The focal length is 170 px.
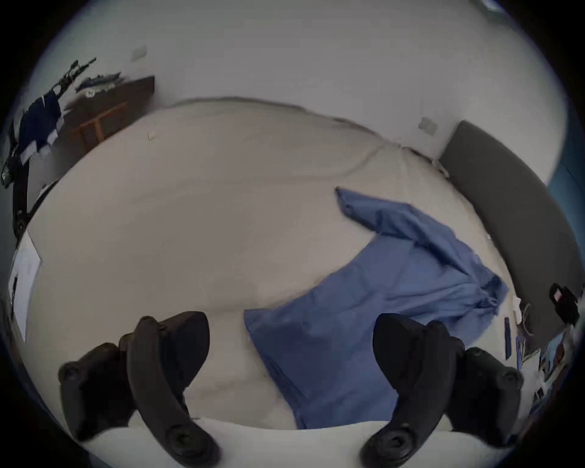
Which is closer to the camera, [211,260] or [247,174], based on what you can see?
[211,260]

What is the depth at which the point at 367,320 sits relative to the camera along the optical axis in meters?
0.180

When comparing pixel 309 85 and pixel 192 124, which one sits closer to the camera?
pixel 192 124

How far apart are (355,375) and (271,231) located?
0.209m

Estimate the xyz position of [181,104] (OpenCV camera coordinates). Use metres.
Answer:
(-0.639, -0.744, 0.666)

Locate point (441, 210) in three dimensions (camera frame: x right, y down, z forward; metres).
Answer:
(0.524, -0.087, 0.458)

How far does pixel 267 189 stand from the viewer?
297 mm

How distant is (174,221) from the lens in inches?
8.37

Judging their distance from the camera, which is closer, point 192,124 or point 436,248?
point 436,248

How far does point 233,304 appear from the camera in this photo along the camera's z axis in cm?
16.6

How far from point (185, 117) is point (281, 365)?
0.839m

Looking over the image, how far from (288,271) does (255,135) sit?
0.436 meters

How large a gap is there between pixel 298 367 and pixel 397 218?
11.45 inches

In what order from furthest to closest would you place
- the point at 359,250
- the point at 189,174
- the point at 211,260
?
the point at 189,174 → the point at 359,250 → the point at 211,260

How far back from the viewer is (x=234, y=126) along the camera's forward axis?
483 millimetres

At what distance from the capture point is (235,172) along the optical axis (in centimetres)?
31.4

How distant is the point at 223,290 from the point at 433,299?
0.315 meters

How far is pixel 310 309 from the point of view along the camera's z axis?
0.587 feet

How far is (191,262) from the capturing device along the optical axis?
7.20 inches

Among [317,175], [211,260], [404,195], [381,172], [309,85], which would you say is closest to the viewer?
[211,260]

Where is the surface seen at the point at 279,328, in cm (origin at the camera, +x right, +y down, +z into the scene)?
(-1.4, 9.5, 15.9)

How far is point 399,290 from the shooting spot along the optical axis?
21.8 cm

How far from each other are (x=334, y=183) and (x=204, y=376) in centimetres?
39.0
